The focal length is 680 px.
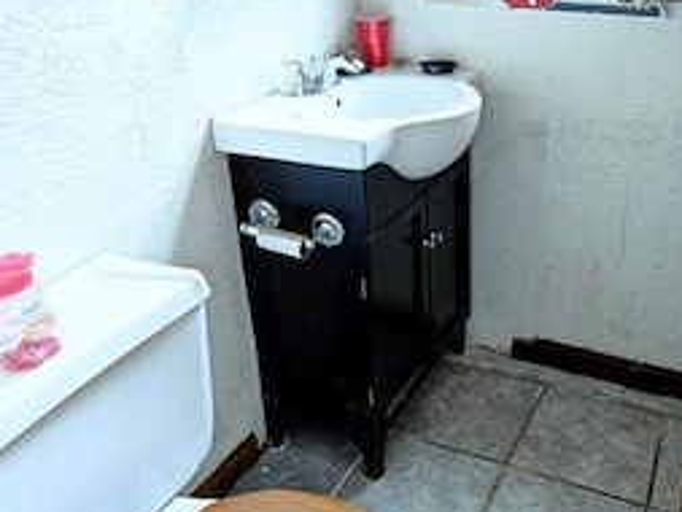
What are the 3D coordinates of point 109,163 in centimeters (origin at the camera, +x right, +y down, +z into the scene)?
(-38, -17, 124)

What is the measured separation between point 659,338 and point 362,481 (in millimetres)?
881

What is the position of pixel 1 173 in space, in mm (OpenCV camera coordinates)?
(-480, -129, 1088)

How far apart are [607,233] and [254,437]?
3.43 ft

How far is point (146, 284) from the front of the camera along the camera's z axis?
1.13m

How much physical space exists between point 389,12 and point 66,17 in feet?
2.95

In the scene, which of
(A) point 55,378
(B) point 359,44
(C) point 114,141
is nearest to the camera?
(A) point 55,378

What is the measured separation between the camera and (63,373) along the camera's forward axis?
939 millimetres

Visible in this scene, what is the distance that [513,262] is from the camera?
192cm

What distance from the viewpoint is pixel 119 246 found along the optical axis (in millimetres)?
1301

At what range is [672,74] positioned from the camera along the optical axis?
1473mm

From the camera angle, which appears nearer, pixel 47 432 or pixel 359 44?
pixel 47 432

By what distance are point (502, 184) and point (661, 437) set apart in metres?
0.79

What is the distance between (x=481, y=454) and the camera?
175 centimetres

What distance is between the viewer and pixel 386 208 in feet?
4.70

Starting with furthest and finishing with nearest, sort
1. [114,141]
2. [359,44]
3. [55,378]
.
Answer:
[359,44] > [114,141] > [55,378]

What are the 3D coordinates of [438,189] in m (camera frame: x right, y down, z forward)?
(0.25, -0.17, 1.66)

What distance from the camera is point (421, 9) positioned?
67.6 inches

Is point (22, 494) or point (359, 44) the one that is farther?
point (359, 44)

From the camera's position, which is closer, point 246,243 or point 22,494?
point 22,494

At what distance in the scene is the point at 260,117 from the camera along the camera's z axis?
56.8 inches

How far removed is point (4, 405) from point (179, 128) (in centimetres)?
64

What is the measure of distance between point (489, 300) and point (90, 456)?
50.3 inches
